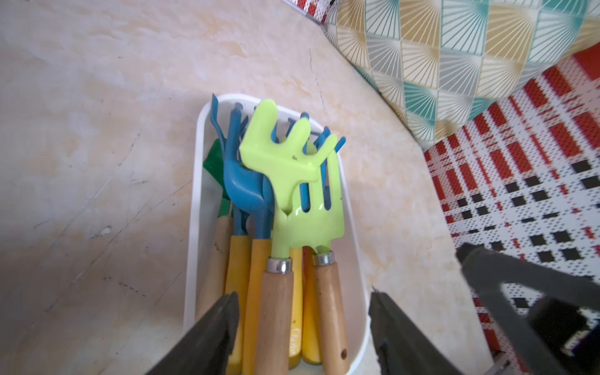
**What planar move lines the claw up with the rake at (275, 153), no forward motion?
[A] 21 millimetres left; 36 millimetres up
[B] 21 millimetres right; 36 millimetres up
[C] 21 millimetres left; 36 millimetres down
[D] 21 millimetres right; 36 millimetres down**
A

**What about the storage box at (198, 181), within 200 millimetres of the jaw tips?
[A] No
[B] Yes**
B

**Given the gripper's current pointing direction, how far ahead of the fingertips is the rake at (275, 153)?
[A] 48 millimetres
[B] 170 millimetres
[C] 90 millimetres
[D] 26 millimetres**
C

